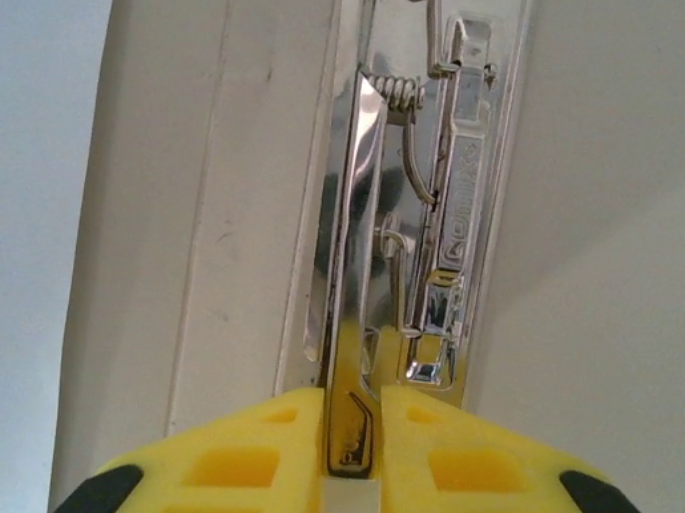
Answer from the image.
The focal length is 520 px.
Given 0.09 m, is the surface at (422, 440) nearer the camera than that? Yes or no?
Yes.
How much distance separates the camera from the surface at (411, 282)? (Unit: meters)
0.092 m from the camera.
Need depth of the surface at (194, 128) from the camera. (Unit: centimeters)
9.8 cm.
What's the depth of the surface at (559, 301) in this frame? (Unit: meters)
It's 0.103 m away.
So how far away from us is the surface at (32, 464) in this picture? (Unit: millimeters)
Roughly 99 mm.
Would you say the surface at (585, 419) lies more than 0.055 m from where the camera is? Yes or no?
Yes.
